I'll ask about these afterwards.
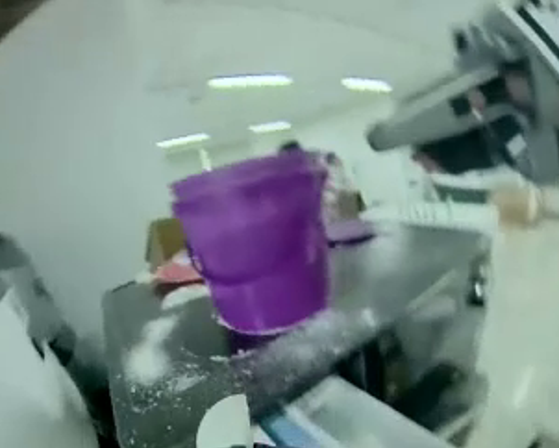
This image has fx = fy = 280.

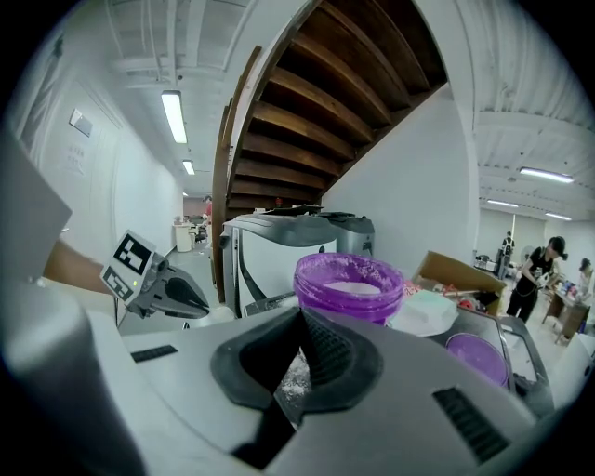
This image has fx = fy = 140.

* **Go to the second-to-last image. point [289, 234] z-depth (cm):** 25
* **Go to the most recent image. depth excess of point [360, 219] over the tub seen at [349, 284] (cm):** 86
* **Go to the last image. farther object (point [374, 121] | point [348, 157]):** point [348, 157]
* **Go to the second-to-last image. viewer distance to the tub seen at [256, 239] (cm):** 24
